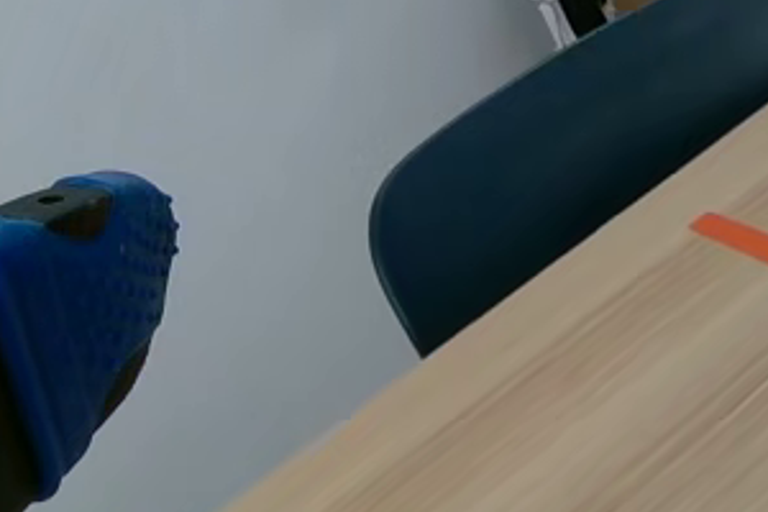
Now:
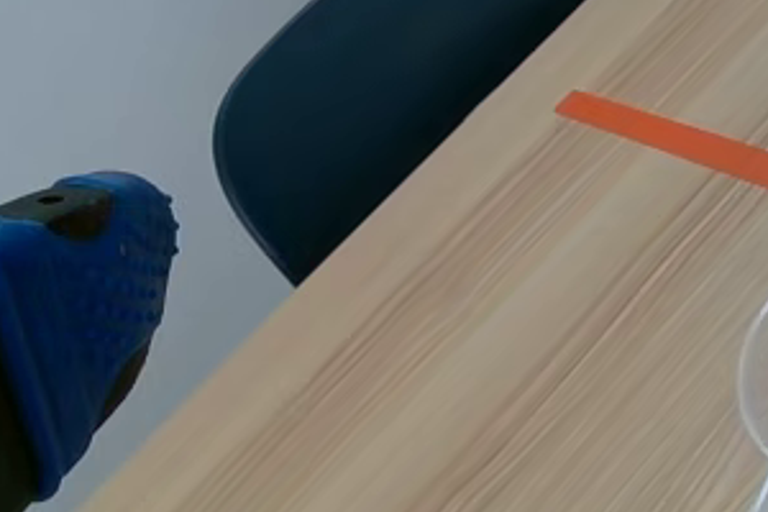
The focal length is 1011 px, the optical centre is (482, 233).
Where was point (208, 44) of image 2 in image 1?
[353, 142]
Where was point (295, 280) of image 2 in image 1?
[423, 352]
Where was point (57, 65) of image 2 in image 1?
[220, 139]
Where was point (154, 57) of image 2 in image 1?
[304, 146]
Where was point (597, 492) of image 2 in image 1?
out of view
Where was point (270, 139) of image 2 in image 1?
[422, 220]
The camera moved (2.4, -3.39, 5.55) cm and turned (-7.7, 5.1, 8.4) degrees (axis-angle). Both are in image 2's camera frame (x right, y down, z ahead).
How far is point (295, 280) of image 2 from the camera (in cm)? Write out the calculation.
In image 1: (423, 352)
Lens distortion: small
Without the rotation = (423, 352) rotated by (7.7, -5.1, -8.4) degrees = (341, 230)
Shift in y = 230 - 280 = -50 px
Pixels from centre = 230 - 233 = -3 px
Depth = (focal length * move down - pixels from centre * move ahead) / shift = (1011 * (-3.39) - (-3) * 5.55) / (-50) = (-3427.29 - (-16.65)) / (-50) = -3410.64 / (-50) = 68.2 cm
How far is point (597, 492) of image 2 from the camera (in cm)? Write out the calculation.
In image 1: out of view, so can't triangulate
Depth: about 40.4 cm
